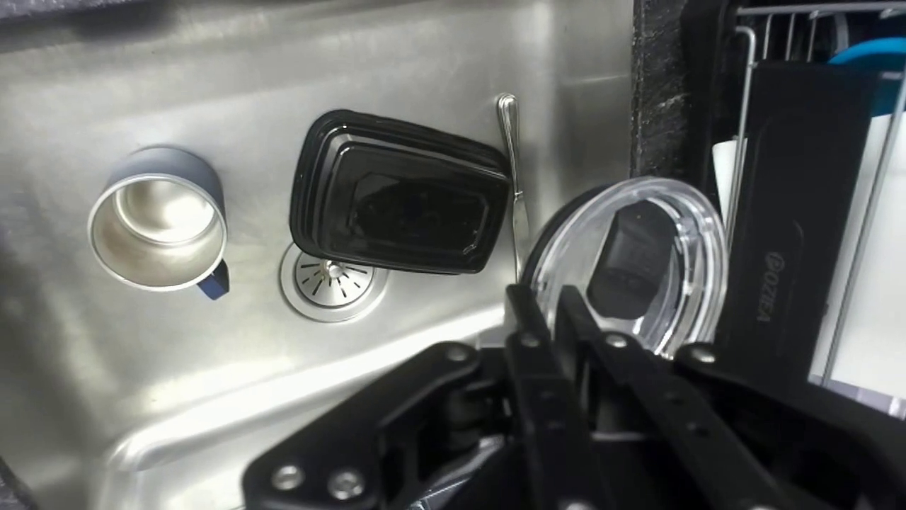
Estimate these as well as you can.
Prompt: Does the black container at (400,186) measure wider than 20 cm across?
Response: no

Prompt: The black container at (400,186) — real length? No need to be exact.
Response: 21 cm

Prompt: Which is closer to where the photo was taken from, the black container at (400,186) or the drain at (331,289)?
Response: the black container

